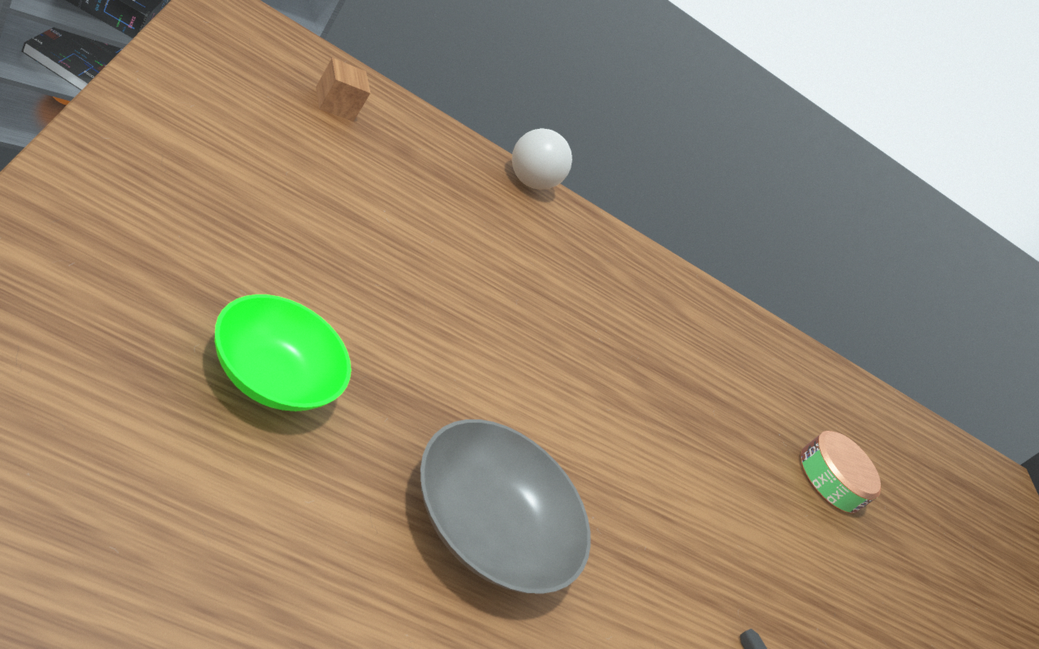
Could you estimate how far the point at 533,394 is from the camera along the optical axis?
841mm

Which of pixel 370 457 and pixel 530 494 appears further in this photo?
pixel 530 494

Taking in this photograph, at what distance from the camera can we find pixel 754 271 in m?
3.375

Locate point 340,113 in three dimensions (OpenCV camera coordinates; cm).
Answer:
(-17.8, -20.9, 95.9)

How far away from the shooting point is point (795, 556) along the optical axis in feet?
2.961

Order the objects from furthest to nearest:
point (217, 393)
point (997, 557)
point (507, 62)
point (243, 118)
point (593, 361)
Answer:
1. point (507, 62)
2. point (997, 557)
3. point (593, 361)
4. point (243, 118)
5. point (217, 393)

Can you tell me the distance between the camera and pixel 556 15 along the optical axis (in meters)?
3.960

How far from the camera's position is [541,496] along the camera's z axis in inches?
29.20

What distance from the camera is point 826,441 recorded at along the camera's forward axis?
100.9 cm

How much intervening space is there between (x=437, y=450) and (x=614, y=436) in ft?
0.722

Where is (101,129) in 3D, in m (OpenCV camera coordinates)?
(-0.326, -0.152, 0.754)

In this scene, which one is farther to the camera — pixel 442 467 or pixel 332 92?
pixel 332 92

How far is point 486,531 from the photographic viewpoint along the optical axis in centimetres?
69.7

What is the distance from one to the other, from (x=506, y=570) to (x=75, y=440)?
0.295 meters

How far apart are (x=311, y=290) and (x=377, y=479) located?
0.578 feet

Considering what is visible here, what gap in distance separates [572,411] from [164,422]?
1.204 ft

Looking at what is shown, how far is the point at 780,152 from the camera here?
4437 mm
